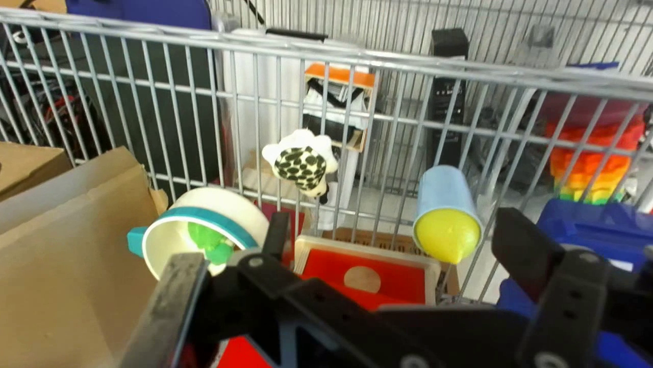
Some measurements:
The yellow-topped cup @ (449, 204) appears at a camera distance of 26.0 centimetres.
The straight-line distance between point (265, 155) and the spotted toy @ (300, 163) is 3.2 centimetres.
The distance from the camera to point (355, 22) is 89.5 centimetres.
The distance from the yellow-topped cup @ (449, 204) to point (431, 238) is 2.7 centimetres.
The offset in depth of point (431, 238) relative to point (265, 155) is -4.8 centimetres.
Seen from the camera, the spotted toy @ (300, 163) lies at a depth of 30.1 centimetres.
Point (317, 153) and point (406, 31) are 69.3 centimetres apart.
